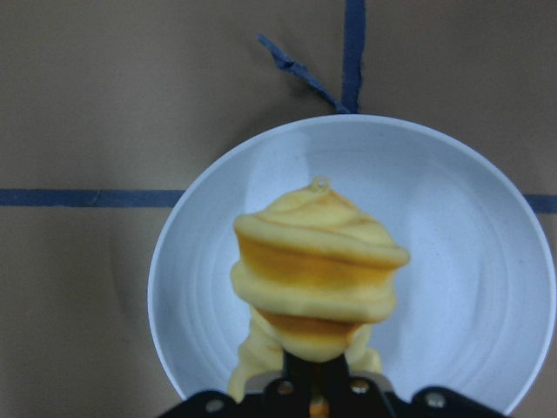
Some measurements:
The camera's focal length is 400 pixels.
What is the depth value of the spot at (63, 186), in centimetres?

22.4 cm

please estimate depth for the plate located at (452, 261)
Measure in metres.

0.216 m

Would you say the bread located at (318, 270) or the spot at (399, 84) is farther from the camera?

the spot at (399, 84)

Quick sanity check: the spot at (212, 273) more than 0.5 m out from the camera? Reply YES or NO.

NO

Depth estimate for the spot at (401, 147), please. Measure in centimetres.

19.2 cm

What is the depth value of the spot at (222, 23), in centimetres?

19.5 cm

